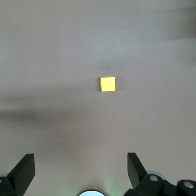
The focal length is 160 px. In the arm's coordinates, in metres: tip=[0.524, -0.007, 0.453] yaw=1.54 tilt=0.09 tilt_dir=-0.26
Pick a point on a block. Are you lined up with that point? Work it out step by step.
Block: pixel (108, 84)
Going straight down, the gripper lands at: (90, 90)
Offset right in the picture ≈ 0.065 m
Offset up in the picture ≈ 0.028 m
Picture right, in the arm's axes = (cos(yaw), sin(yaw)) = (cos(1.54), sin(1.54)) = (0.031, 1.000)
Picture up, in the arm's axes = (-sin(yaw), cos(yaw)) = (-1.000, 0.031)
Move = offset right × picture right + offset up × picture up = 0.065 × (0.031, 1.000) + 0.028 × (-1.000, 0.031) = (-0.026, 0.066) m
Goal = tip + move = (0.524, -0.007) + (-0.026, 0.066) = (0.498, 0.059) m
Distance to move = √((-0.026)² + 0.066²) = 0.071 m
Lined up (within 0.02 m)? 0.071 ≥ 0.02, so no
